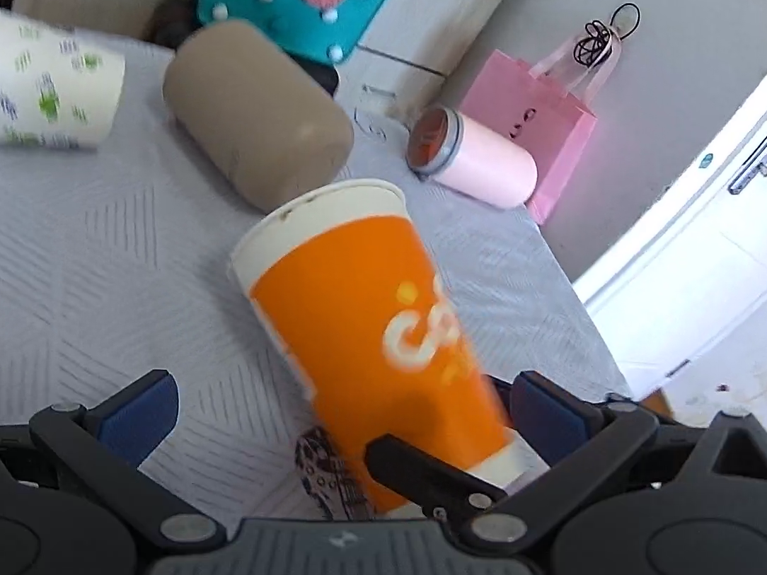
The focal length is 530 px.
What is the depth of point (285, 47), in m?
0.867
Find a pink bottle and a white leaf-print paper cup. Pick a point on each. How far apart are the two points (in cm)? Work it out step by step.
Pink bottle: pixel (453, 152), depth ≈ 40.5 cm
White leaf-print paper cup: pixel (40, 85), depth ≈ 21.1 cm
Offset in the image plane ≈ 23.0 cm
Depth offset = 40.5 − 21.1 = 19.4 cm
Distance = √(offset in the image plane² + depth offset²) = √(23.0² + 19.4²) = 30.1 cm
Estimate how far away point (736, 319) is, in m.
1.325
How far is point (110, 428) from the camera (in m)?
0.102
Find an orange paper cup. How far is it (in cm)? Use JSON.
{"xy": [339, 276], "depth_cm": 18.0}
